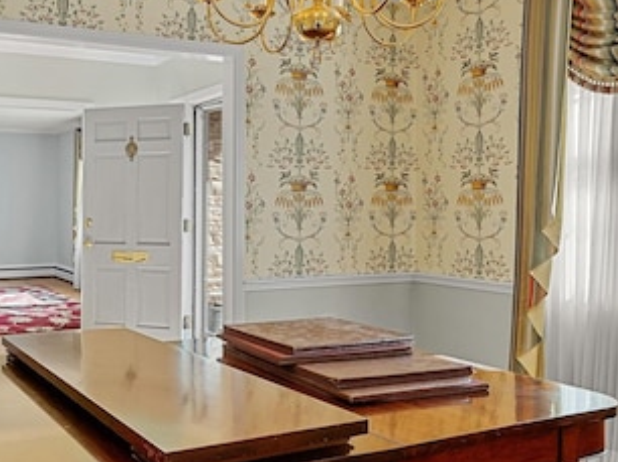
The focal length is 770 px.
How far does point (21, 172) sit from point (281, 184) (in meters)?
7.62

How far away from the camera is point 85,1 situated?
3520 millimetres

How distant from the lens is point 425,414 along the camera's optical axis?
4.85ft

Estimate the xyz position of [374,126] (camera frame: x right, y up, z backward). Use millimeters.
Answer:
(361, 605, -4488)

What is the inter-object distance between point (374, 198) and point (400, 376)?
3001 mm

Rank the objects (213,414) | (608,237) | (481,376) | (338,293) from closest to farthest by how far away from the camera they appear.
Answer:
(213,414) → (481,376) → (608,237) → (338,293)

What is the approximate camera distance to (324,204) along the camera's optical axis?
433cm

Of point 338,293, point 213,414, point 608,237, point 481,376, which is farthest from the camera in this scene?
point 338,293

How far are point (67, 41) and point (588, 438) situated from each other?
112 inches

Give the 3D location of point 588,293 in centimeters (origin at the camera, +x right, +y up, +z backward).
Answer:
(124, -28, -370)

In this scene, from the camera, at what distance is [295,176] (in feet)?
13.8

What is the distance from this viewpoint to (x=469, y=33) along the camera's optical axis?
427 cm

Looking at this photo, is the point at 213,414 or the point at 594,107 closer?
the point at 213,414

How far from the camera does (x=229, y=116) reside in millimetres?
3989

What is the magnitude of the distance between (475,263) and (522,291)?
20.3 inches

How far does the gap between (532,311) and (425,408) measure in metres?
2.36

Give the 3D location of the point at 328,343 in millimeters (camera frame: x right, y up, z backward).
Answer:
(36, -243, -1683)

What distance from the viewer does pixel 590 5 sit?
356cm

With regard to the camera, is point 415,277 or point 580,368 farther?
point 415,277

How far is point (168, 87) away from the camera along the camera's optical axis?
20.1 ft

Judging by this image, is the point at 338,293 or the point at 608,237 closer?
the point at 608,237

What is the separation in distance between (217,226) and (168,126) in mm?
838

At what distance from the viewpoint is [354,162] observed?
4432 millimetres
